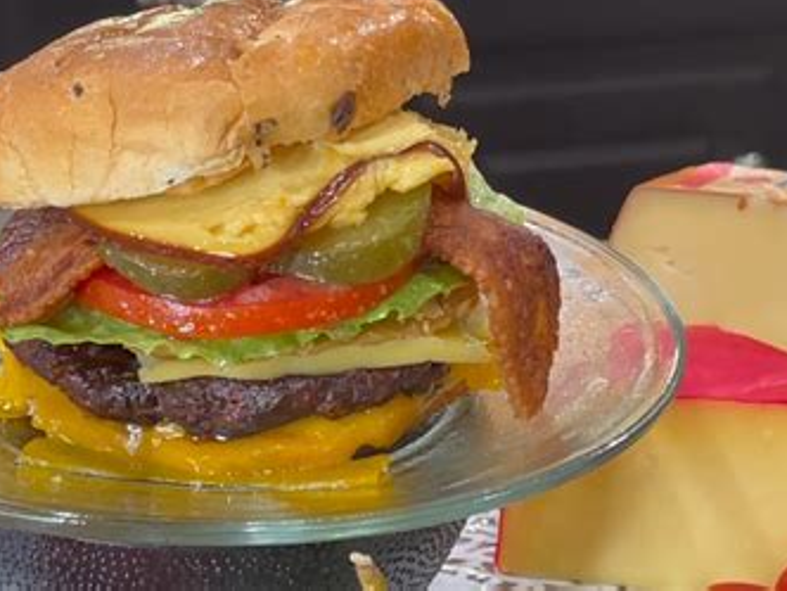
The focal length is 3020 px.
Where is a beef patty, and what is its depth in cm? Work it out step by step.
Position in the image: (214, 397)
Edge pixels: (15, 354), (432, 388)
Size in pixels = √((432 − 15)² + (388 − 354)²) = 418 px
Physical size ≈ 9.8 cm
Depth = focal length × physical size ÷ size in pixels = 3020 × 9.8 ÷ 418 = 70.8 cm
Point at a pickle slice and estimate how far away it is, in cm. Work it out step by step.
Position in the image: (363, 243)
Edge pixels: (276, 271), (430, 205)
Size in pixels = √((430 − 276)² + (271 − 205)²) = 168 px
Physical size ≈ 3.9 cm
Depth = focal length × physical size ÷ size in pixels = 3020 × 3.9 ÷ 168 = 70.1 cm
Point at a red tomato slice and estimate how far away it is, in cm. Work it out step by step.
Position in the image: (235, 307)
Edge pixels: (77, 300), (411, 274)
Size in pixels = √((411 − 77)² + (300 − 274)²) = 335 px
Physical size ≈ 7.8 cm
Depth = focal length × physical size ÷ size in pixels = 3020 × 7.8 ÷ 335 = 70.3 cm
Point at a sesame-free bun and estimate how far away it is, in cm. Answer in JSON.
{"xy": [193, 96], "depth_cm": 69.0}
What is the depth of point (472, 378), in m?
0.741
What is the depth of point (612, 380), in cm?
75.0
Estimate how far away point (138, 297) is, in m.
0.711
